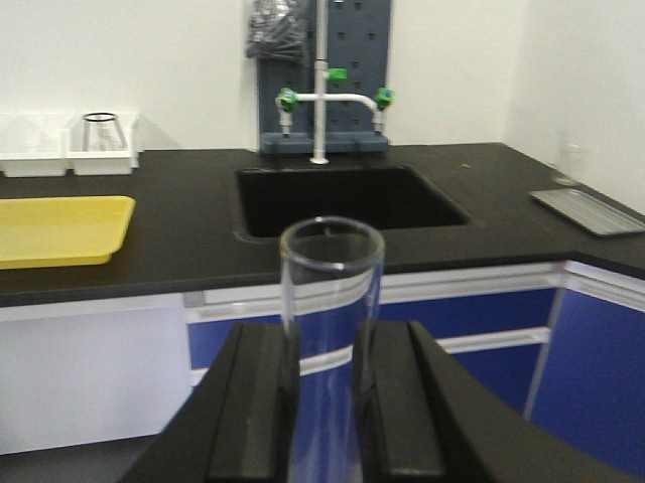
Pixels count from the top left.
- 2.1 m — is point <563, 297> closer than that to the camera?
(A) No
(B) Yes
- (B)
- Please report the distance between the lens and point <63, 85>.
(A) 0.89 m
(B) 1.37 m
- (B)
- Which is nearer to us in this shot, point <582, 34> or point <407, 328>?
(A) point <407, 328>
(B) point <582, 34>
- (A)
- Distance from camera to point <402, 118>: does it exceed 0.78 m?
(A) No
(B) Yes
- (B)
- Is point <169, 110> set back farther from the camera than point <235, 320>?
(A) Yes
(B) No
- (A)
